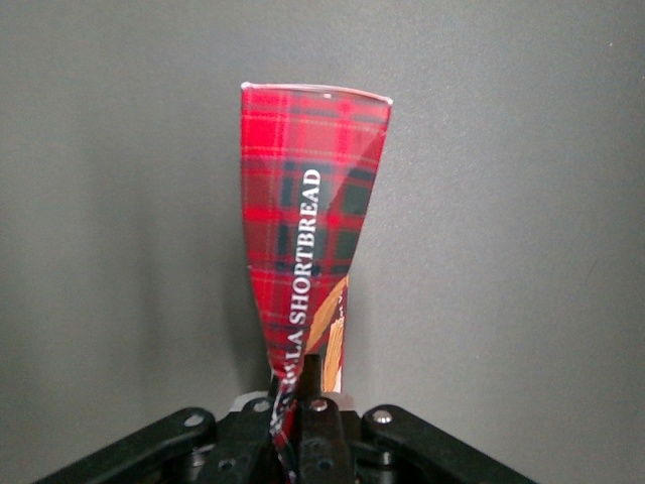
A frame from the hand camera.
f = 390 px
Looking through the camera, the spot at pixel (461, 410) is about 242 millimeters away.
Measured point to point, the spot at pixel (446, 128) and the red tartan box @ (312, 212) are 144 millimeters apart.
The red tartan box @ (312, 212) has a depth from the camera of 112 millimeters.
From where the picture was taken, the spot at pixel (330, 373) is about 161 millimeters away.
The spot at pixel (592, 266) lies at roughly 235 millimeters from the camera.
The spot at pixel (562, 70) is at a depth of 221 millimeters.
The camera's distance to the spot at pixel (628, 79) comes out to 223 millimeters.
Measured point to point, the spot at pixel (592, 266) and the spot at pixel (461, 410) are 119 millimeters apart.
